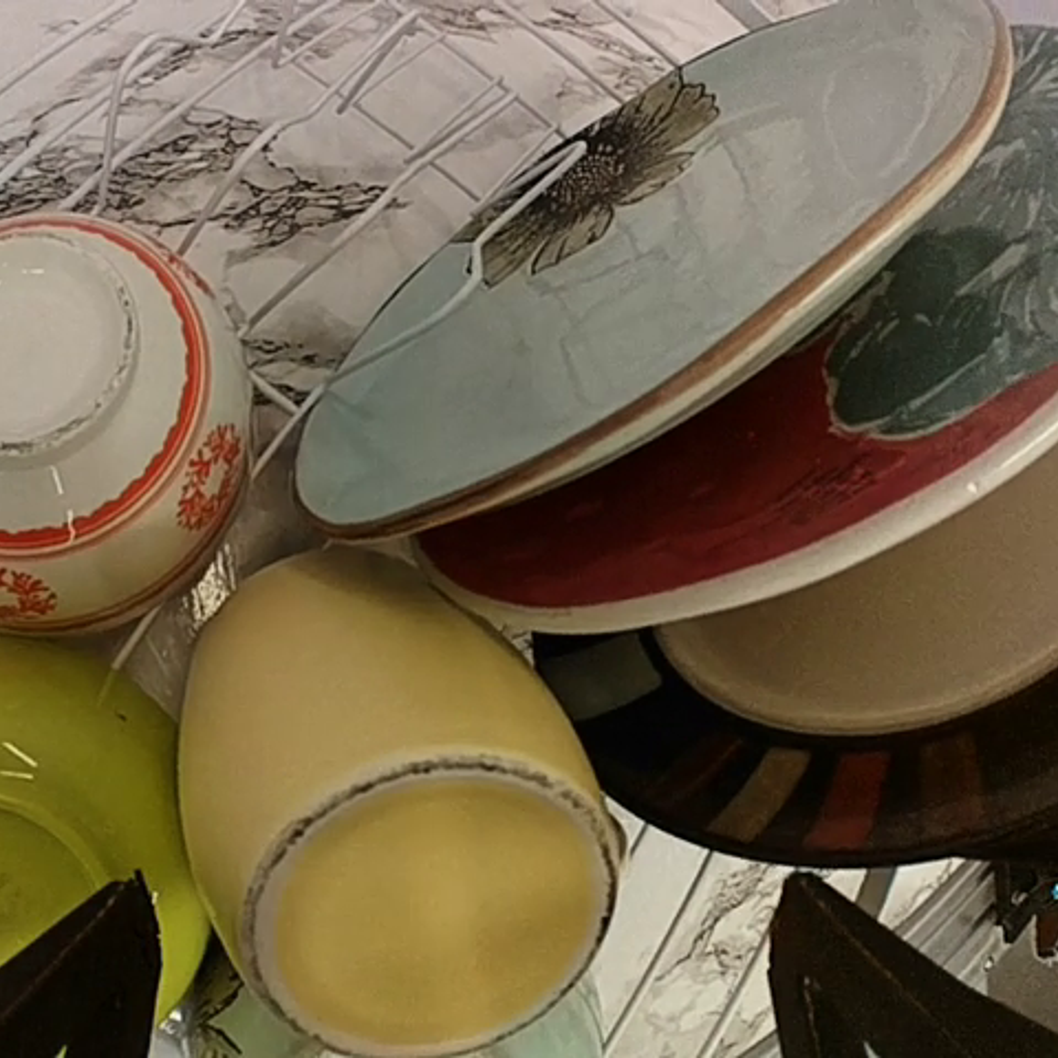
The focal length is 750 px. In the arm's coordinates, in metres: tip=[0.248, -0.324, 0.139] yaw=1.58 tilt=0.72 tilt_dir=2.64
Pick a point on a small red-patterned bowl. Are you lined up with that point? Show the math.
Small red-patterned bowl: at (34, 419)
Where the gripper would land, going straight down: (461, 931)
Gap right in the image ≈ -0.067 m
Gap up in the image ≈ 0.083 m
Image right, in the arm's axes = (cos(yaw), sin(yaw)) = (cos(1.58), sin(1.58)) = (-0.009, 1.000)
Image up, in the arm's axes = (-sin(yaw), cos(yaw)) = (-1.000, -0.009)
Move = gap right * image right + gap up * image up = -0.067 * (-0.009, 1.000) + 0.083 * (-1.000, -0.009) = (-0.082, -0.068) m
Goal = tip + move = (0.248, -0.324) + (-0.082, -0.068) = (0.166, -0.392) m
Length of the move = sqrt((-0.082)^2 + (-0.068)^2) = 0.107 m
Lined up (within 0.02 m)? 0.107 >= 0.02, so no
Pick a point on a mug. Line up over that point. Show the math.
Mug: at (375, 816)
Where the gripper would land, going straight down: (461, 931)
Gap right in the image ≈ -0.013 m
Gap up in the image ≈ 0.018 m
Image right, in the arm's axes = (cos(yaw), sin(yaw)) = (cos(1.58), sin(1.58)) = (-0.009, 1.000)
Image up, in the arm's axes = (-sin(yaw), cos(yaw)) = (-1.000, -0.009)
Move = gap right * image right + gap up * image up = -0.013 * (-0.009, 1.000) + 0.018 * (-1.000, -0.009) = (-0.018, -0.013) m
Goal = tip + move = (0.248, -0.324) + (-0.018, -0.013) = (0.230, -0.337) m
Length of the move = sqrt((-0.018)^2 + (-0.013)^2) = 0.022 m
Already lined up (within 0.02 m)? 0.022 >= 0.02, so no
